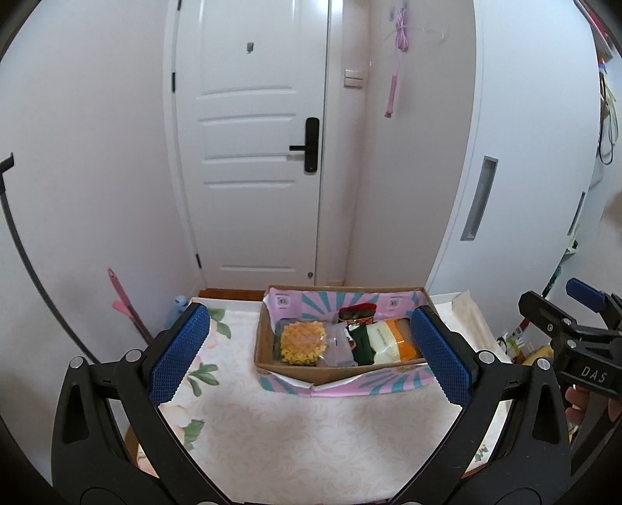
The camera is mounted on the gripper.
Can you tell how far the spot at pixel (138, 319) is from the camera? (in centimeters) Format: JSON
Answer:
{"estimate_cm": 51.0}
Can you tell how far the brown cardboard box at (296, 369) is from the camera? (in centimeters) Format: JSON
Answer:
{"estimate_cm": 29.5}
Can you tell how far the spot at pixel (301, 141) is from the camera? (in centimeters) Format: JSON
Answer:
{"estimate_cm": 108.4}
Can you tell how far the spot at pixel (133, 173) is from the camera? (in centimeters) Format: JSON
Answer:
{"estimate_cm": 78.7}
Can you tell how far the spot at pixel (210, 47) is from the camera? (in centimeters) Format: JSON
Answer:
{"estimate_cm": 79.1}
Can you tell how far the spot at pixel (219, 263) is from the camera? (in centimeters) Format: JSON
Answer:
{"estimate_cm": 143.6}
